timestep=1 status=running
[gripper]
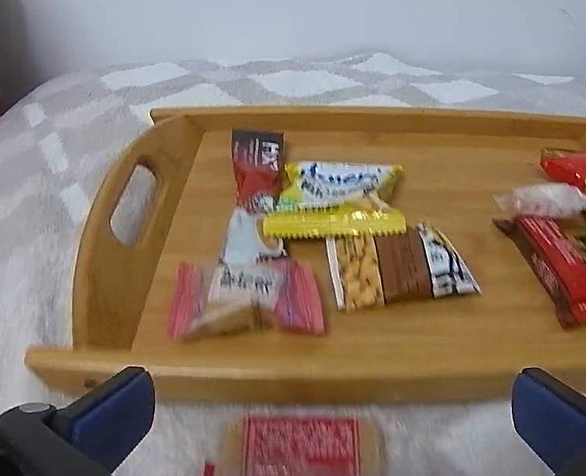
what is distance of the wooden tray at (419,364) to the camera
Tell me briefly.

I'd say 0.229m.

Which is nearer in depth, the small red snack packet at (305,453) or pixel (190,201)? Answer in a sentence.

It looks like the small red snack packet at (305,453) is nearer.

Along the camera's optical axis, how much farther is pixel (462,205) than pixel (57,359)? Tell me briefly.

Roughly 0.115m.

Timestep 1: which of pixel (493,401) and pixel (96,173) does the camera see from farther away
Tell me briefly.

It's pixel (96,173).

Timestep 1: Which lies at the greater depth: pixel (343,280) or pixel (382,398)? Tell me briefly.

Pixel (343,280) is the more distant one.

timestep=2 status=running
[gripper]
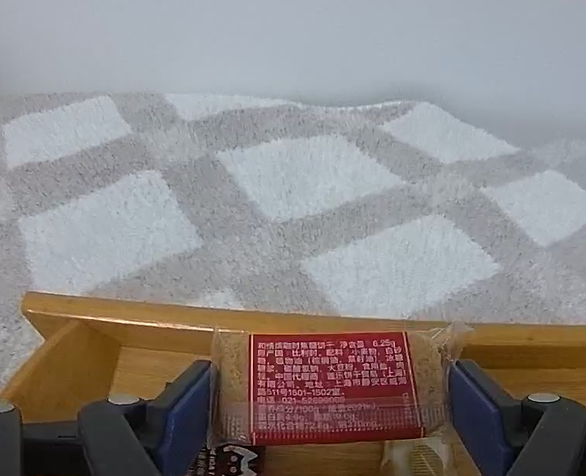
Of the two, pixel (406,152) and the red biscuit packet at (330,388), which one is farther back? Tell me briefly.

I'd go with pixel (406,152).

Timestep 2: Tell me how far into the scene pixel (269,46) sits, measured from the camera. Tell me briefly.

It's roughly 0.424m from the lens.

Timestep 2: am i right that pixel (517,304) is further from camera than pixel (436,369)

yep

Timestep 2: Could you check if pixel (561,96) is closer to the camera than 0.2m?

nope

